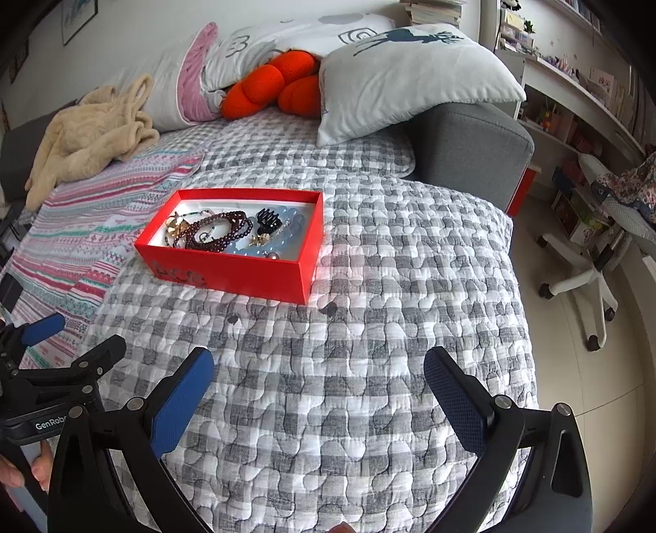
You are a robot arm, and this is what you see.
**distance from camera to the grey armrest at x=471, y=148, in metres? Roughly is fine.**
It's roughly 0.31 metres from the lens.

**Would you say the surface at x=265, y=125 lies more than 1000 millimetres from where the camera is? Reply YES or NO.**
NO

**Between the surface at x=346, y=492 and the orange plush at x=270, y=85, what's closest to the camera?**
The surface at x=346, y=492 is closest.

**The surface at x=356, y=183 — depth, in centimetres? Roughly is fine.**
Roughly 34 centimetres from the viewpoint.

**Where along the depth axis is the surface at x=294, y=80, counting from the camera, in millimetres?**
The camera is 568 millimetres from the surface at x=294, y=80.

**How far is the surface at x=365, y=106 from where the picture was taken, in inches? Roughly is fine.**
Close to 14 inches.

